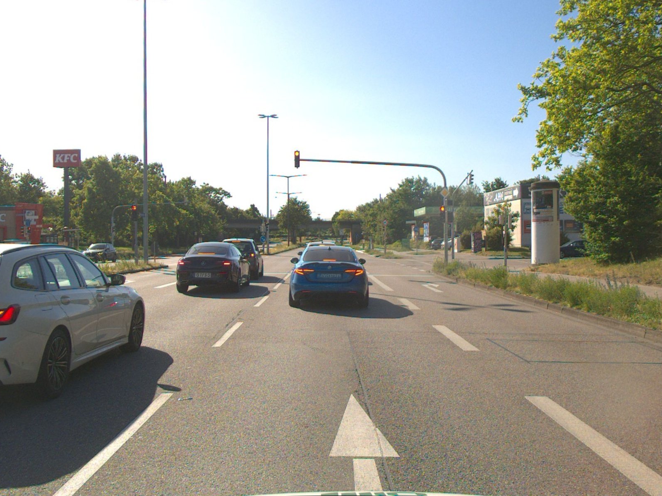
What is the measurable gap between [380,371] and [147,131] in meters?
31.1

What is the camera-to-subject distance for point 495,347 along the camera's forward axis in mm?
10101

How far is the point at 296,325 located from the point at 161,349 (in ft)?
10.7

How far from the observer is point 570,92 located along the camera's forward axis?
2165 centimetres

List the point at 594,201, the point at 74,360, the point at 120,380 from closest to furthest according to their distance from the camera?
the point at 74,360 → the point at 120,380 → the point at 594,201

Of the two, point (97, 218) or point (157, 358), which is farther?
point (97, 218)

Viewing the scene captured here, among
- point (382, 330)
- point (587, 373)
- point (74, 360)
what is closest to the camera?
point (74, 360)

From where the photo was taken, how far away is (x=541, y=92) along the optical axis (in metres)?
22.8

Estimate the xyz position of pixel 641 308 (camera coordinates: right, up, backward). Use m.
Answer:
(6.02, -1.12, -12.88)

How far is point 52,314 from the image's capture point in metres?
6.40

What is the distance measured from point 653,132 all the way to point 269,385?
77.5 ft

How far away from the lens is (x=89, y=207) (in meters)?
79.1

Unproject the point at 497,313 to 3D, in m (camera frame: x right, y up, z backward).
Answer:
(3.76, -1.41, -15.07)

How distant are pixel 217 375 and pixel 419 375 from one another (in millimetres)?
2348

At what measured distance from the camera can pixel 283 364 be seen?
8.36m

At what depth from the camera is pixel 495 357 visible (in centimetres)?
916

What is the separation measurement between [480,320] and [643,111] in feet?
54.6

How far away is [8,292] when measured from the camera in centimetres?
586

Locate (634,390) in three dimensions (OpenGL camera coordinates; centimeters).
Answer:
(326, -147, -717)

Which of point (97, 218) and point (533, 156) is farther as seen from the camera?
point (97, 218)

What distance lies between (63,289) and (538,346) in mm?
6901

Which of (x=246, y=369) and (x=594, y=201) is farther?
(x=594, y=201)

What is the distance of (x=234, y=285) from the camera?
19714 mm
